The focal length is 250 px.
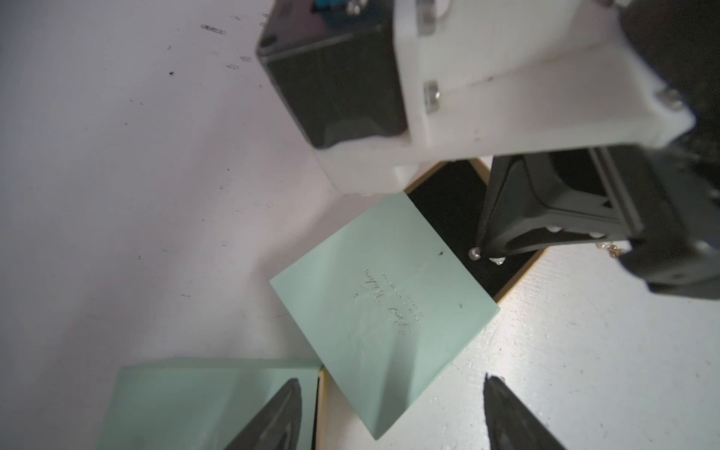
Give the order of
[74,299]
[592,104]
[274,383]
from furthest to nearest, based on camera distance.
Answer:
[74,299] > [274,383] > [592,104]

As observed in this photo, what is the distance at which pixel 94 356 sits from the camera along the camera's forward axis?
0.480 ft

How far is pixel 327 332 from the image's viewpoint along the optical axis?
4.94 inches

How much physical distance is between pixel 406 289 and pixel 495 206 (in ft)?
0.194

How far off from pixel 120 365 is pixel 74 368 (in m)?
0.024

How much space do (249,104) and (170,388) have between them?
188 millimetres

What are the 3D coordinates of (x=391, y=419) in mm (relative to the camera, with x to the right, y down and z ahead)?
(9, 82, 119)

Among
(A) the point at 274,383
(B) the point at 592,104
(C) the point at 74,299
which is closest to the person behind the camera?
(B) the point at 592,104

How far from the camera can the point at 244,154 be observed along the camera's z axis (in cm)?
19.2

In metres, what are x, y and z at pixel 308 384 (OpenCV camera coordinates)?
(-0.030, 0.066, 0.118)

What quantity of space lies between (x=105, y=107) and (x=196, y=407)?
22.0cm

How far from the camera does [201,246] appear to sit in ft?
0.555

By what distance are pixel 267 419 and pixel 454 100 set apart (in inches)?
3.69

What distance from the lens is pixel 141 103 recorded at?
19.6 cm

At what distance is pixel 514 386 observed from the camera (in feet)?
0.540

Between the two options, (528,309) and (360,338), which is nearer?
(360,338)

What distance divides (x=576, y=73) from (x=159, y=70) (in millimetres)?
282

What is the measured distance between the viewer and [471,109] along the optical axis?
6.0 centimetres

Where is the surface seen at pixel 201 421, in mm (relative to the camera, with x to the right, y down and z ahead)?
(-76, 78, 111)

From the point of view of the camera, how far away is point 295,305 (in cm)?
12.9

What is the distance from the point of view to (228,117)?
0.656 feet

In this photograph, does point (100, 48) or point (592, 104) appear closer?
point (592, 104)
